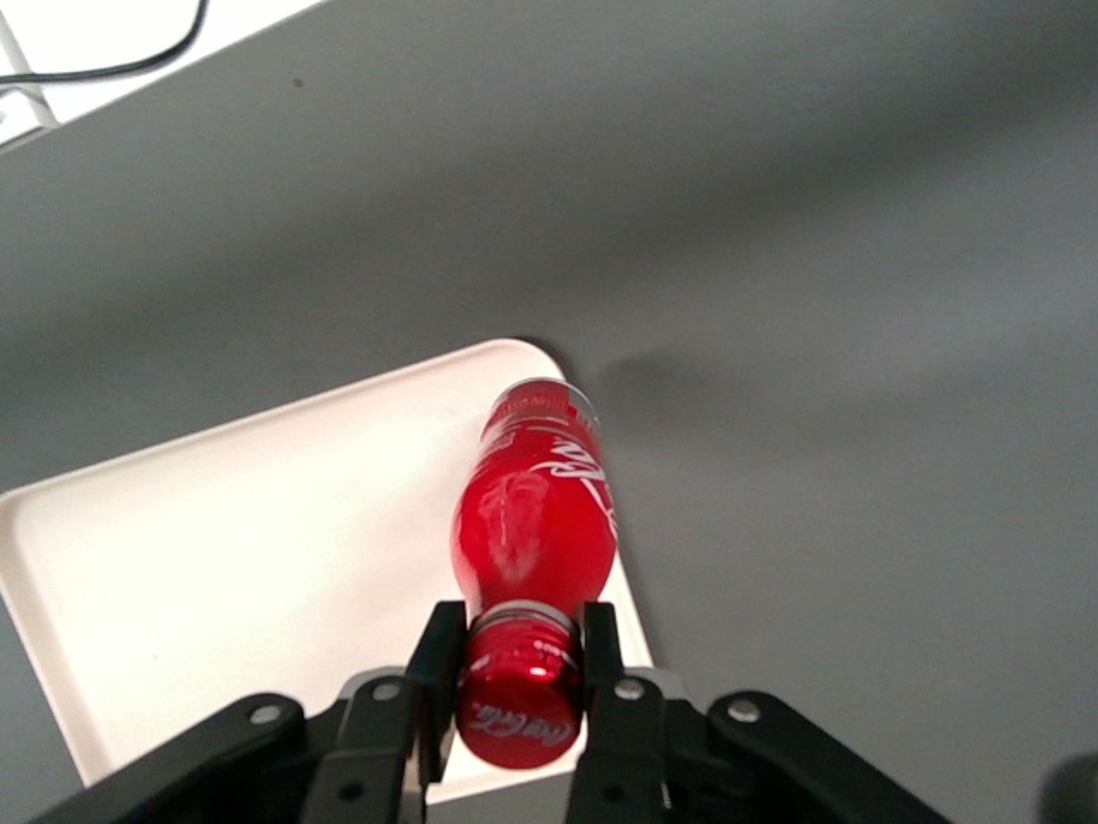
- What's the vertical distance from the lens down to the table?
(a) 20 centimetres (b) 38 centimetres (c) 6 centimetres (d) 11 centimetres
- (b) 38 centimetres
